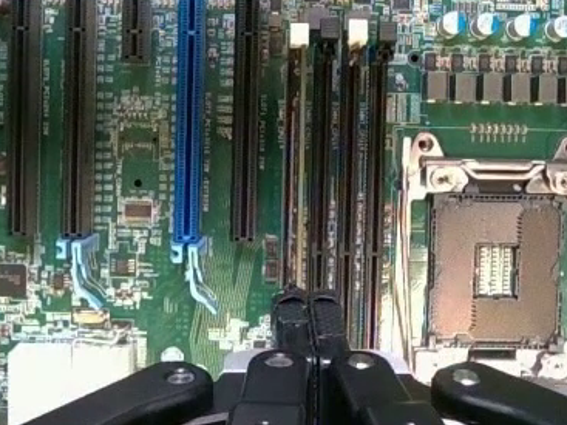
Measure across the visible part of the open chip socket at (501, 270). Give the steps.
True size ≈ 7.2 cm
Opposite edges: (500, 351), (504, 159)
Size in pixels = √((504 − 500)² + (351 − 159)²) = 192 px
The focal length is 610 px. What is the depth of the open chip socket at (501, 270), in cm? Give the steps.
Distance from the camera = focal length × true size ÷ size in pixels = 610 × 7.2 ÷ 192 = 22.9 cm
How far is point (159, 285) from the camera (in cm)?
22.8
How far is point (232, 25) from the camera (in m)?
0.227
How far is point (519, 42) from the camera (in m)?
0.228
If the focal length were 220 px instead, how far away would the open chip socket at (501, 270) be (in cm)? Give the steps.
Distance from the camera = focal length × true size ÷ size in pixels = 220 × 7.2 ÷ 192 = 8.2 cm
